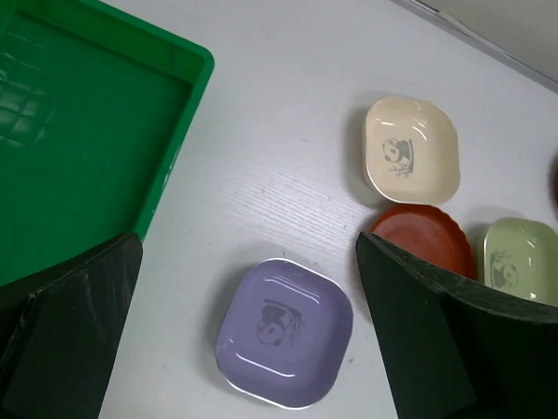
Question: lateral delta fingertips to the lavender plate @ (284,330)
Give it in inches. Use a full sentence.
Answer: To line the gripper up with the lavender plate @ (284,330), it needs to move 1.3 in right.

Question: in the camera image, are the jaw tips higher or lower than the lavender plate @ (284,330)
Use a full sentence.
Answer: In the camera image, the jaw tips appear higher than the lavender plate @ (284,330).

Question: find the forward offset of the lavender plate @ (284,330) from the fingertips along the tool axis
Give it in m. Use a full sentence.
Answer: Counting only the direction the gripper points, the lavender plate @ (284,330) is ahead of the jaw tips by 0.068 m.

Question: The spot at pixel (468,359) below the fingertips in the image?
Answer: Yes.

